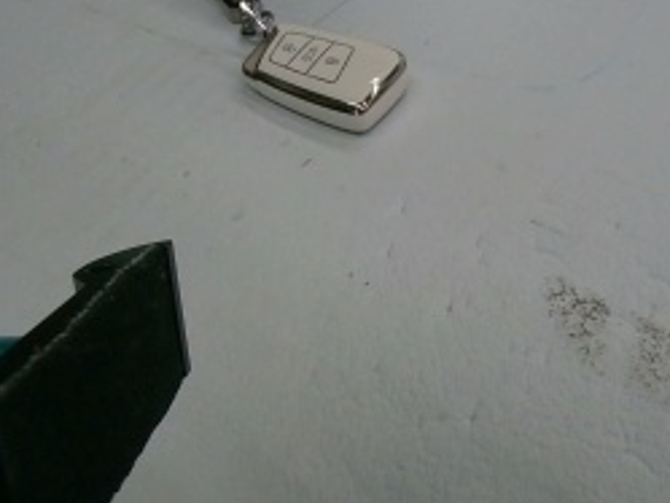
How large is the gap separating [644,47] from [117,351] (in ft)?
0.795

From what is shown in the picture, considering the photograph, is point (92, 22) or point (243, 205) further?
point (92, 22)

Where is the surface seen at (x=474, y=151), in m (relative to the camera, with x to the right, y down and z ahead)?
(0.051, -0.036, 0.207)

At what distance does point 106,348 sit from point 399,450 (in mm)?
88

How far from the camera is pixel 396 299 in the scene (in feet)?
0.565

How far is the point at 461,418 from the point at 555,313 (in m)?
0.042

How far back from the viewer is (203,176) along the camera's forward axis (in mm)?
217

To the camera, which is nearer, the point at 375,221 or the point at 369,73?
the point at 375,221

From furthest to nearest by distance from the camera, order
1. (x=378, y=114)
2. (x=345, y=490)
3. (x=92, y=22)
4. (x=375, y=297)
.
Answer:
(x=92, y=22), (x=378, y=114), (x=375, y=297), (x=345, y=490)

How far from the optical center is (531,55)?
0.782 ft

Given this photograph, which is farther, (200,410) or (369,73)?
(369,73)

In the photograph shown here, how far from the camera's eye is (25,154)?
23.9 cm

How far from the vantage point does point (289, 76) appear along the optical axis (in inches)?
8.92

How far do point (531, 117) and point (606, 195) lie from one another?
0.046 m

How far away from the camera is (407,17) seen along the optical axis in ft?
0.882

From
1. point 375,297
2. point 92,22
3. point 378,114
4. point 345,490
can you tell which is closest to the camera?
point 345,490

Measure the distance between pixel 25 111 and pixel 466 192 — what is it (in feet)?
0.618

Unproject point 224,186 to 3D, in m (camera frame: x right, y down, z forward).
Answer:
(-0.038, -0.023, 0.212)

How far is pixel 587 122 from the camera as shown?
208 mm

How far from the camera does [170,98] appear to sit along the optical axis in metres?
0.250

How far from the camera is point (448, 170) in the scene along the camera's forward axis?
0.203 meters

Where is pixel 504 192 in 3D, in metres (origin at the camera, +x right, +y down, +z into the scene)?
(0.057, -0.020, 0.192)

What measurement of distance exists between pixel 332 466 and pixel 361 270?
0.060 meters
